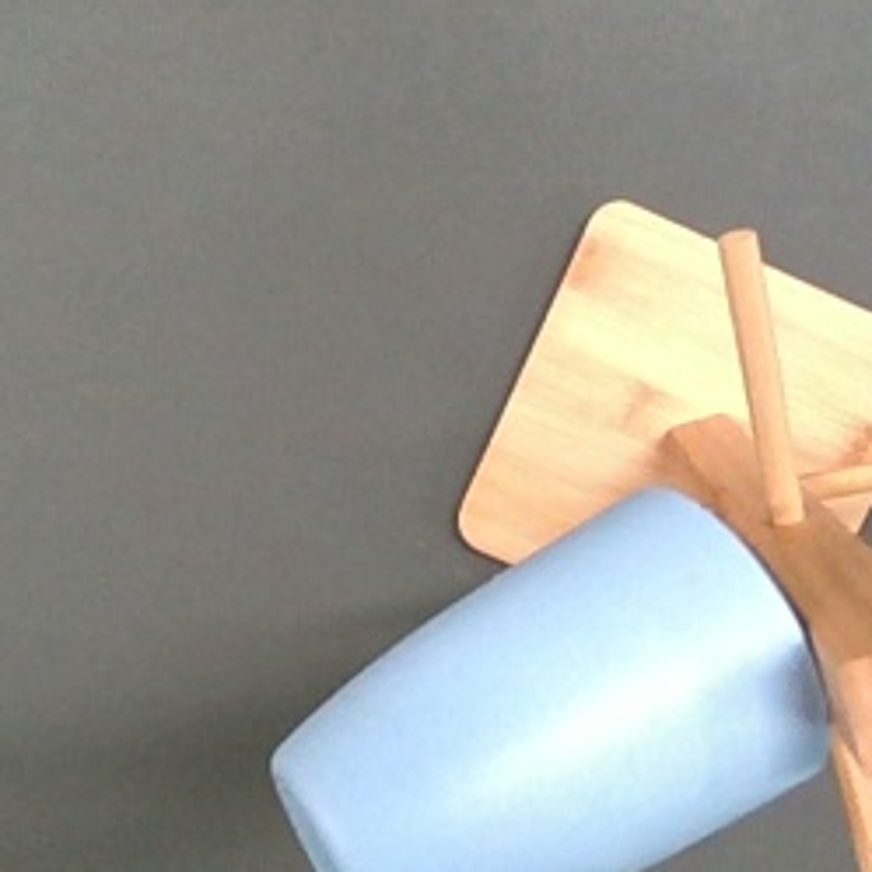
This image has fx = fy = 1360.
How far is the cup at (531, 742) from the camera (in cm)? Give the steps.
Physical size ~ 11.1 cm
Edge pixels: (316, 864), (786, 599)
Apparent size = sqrt((786 - 316)**2 + (864 - 599)**2) = 540 px
Distance from the camera = focal length * physical size / apparent size = 1360 * 11.1 / 540 = 28.0 cm
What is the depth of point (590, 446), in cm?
58.3
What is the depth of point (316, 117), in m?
0.574
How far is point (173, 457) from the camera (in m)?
0.606
